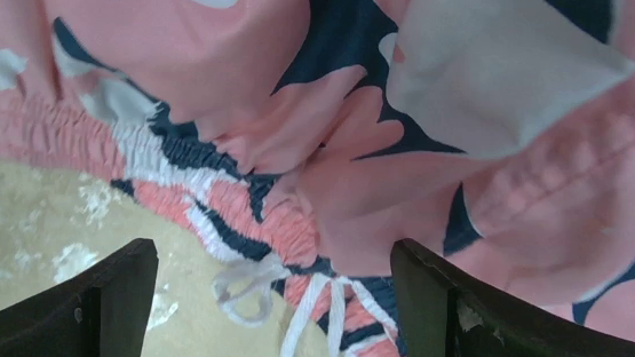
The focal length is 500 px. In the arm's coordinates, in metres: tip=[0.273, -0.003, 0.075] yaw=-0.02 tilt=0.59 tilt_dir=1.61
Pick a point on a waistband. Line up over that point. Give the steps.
Waistband: pixel (244, 208)
Where the gripper would land: (279, 207)
Gap right in the image ~ -0.014 m
Gap up in the image ~ -0.001 m
Image right, in the arm's axes = (cos(yaw), sin(yaw)) = (cos(-0.02), sin(-0.02)) = (1.000, -0.020)
Image up, in the arm's axes = (-sin(yaw), cos(yaw)) = (0.020, 1.000)
Move = gap right * image right + gap up * image up = -0.014 * (1.000, -0.020) + (-0.001) * (0.020, 1.000) = (-0.014, -0.001) m
Target = tip + move = (0.273, -0.003) + (-0.014, -0.001) = (0.259, -0.004) m
Length of the move = sqrt((-0.014)**2 + (-0.001)**2) = 0.014 m
Lined up to begin with (within 0.02 m)? 0.014 < 0.02, so yes
